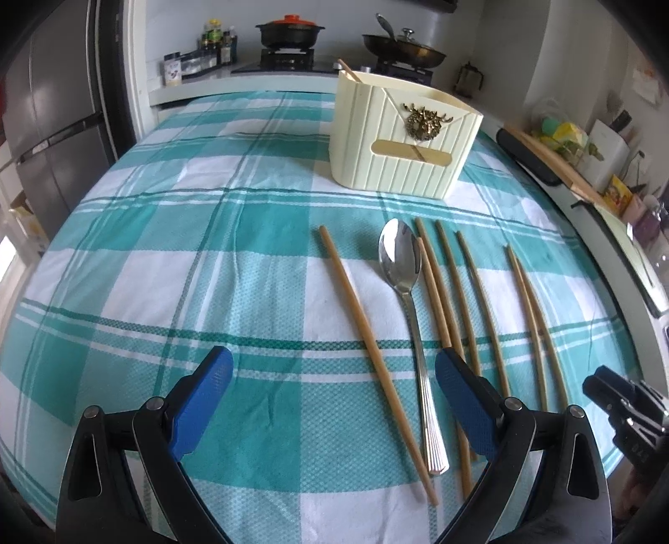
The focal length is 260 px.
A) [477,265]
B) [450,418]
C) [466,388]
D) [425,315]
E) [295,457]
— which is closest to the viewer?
[466,388]

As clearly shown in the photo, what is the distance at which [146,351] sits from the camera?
0.142 metres

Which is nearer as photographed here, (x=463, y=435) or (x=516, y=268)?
(x=463, y=435)

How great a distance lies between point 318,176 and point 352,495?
30.8cm

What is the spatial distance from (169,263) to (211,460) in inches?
6.34

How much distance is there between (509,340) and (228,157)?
1.289 feet

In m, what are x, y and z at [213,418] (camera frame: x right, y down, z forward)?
(-0.071, 0.084, 0.126)

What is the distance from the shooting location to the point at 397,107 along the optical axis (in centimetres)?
20.6

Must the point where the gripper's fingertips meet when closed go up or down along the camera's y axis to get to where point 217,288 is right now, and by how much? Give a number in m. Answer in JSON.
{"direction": "up", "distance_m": 0.026}

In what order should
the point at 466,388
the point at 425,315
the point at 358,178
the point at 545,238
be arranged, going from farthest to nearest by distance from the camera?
the point at 545,238 → the point at 358,178 → the point at 425,315 → the point at 466,388

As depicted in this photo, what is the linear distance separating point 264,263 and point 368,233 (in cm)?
10.1

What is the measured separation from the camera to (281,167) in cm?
30.0

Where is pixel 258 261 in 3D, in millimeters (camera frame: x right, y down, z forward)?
(-60, -13, 205)

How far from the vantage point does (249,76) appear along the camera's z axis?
0.518 metres

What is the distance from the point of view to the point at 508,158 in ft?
1.676

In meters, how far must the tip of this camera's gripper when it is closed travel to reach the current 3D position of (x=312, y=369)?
0.038

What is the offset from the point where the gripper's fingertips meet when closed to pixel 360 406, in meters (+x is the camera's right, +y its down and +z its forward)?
(0.017, 0.044, 0.014)

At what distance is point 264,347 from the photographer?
161mm

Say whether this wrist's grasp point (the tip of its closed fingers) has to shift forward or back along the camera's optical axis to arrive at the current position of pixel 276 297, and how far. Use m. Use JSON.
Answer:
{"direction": "forward", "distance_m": 0.056}

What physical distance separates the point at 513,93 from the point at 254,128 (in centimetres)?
98.0

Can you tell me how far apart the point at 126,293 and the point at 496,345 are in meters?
0.312

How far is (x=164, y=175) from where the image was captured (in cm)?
27.4

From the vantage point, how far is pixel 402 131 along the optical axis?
0.748 feet

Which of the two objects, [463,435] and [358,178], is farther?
[358,178]

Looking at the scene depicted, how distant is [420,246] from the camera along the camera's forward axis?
0.236 meters

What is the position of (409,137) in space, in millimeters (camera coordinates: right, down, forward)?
(80, -145, 234)
